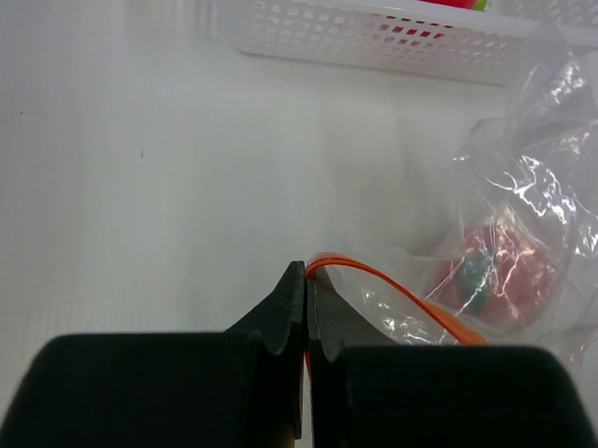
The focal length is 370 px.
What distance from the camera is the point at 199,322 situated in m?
0.24

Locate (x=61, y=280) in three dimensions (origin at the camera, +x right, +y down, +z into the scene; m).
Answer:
(-0.157, 0.036, 0.234)

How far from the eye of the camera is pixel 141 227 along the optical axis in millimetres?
252

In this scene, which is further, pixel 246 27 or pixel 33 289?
pixel 246 27

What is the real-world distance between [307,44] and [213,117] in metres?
0.09

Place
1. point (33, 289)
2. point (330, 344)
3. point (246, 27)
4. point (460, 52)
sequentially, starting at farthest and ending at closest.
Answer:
1. point (460, 52)
2. point (246, 27)
3. point (33, 289)
4. point (330, 344)

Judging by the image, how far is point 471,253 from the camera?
31.3 centimetres

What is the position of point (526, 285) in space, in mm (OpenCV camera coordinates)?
(194, 53, 315)

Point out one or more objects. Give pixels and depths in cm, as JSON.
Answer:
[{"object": "bag", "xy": [532, 186], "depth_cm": 32.8}, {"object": "pinkish-red round fruit", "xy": [500, 271], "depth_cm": 31.6}]

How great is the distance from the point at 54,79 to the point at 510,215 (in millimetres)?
390

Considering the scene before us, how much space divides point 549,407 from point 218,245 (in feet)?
0.80

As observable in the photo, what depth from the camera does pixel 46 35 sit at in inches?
10.67

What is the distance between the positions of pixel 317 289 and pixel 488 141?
292 mm

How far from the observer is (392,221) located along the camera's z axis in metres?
0.29

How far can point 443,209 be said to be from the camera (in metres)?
0.31

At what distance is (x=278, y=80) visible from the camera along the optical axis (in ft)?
0.99

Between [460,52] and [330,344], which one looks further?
[460,52]

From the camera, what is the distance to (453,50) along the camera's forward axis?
277 mm
